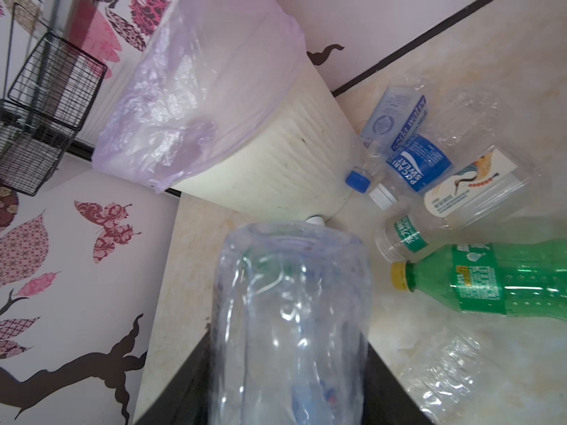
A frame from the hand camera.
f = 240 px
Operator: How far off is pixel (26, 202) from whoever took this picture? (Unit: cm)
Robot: approximately 59cm
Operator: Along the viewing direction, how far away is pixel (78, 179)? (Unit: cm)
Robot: approximately 68cm
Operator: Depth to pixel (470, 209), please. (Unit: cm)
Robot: approximately 23cm
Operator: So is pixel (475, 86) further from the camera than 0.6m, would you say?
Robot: no
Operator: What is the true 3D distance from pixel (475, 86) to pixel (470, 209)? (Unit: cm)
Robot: approximately 19cm
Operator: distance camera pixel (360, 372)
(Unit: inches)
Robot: approximately 3in
